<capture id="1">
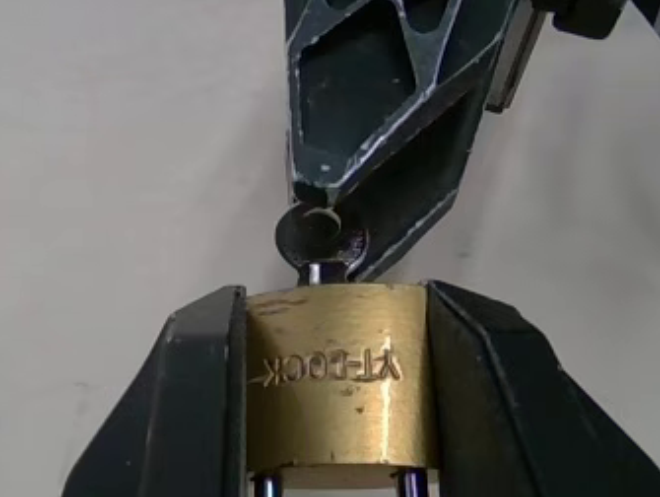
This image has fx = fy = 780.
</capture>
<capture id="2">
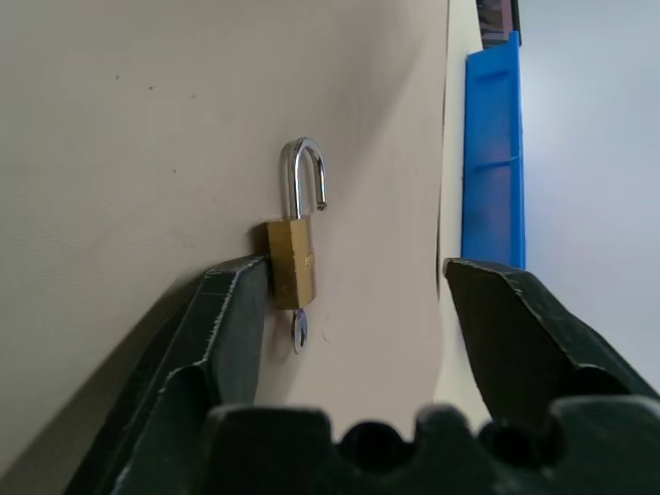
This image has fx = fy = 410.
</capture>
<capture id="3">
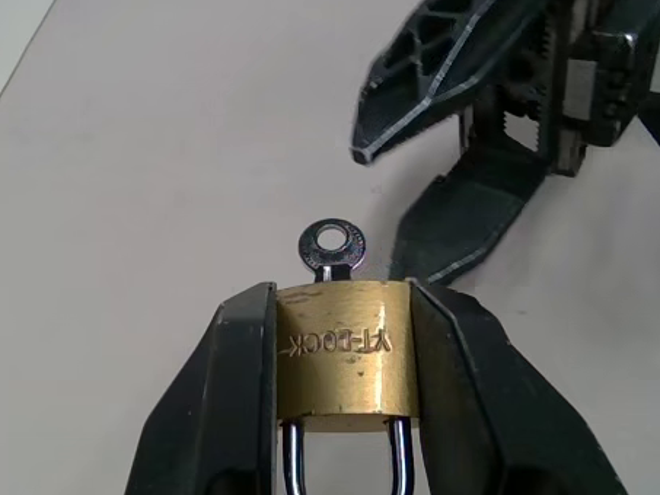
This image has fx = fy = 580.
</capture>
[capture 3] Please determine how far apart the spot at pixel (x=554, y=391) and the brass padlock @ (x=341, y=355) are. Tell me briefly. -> roughly 3.2 cm
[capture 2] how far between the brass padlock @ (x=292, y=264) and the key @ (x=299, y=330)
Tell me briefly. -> Around 2.4 cm, point to point.
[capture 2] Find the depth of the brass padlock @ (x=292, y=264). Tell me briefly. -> 10.5 cm.
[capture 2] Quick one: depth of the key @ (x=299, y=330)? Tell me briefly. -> It's roughly 11.8 cm from the lens.
